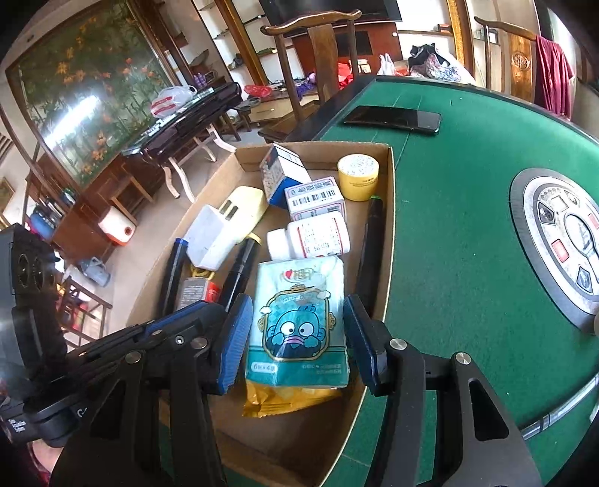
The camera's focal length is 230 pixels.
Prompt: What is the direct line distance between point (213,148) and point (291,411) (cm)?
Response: ~269.6 centimeters.

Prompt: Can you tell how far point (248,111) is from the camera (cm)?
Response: ~149.1 centimeters.

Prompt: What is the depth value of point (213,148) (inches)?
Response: ~92.5 inches.

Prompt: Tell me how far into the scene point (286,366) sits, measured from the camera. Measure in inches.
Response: ~4.1 inches.

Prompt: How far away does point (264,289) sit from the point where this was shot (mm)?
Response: ~129 millimeters.

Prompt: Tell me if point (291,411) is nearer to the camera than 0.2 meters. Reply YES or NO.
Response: YES.

